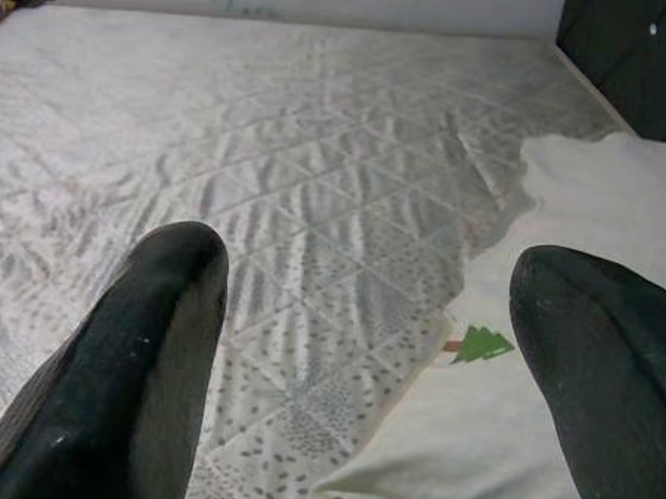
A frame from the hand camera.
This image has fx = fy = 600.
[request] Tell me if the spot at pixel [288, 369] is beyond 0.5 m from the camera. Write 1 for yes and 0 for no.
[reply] 1
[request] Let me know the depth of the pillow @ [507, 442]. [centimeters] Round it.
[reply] 41 cm, roughly.
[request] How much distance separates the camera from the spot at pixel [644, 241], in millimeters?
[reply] Its depth is about 526 mm.
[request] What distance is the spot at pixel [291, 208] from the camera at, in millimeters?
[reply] Its depth is about 813 mm.
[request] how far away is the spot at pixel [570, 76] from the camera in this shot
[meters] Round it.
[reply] Approximately 1.30 m.
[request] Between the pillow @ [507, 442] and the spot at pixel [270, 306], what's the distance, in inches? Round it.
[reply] approx 12 in
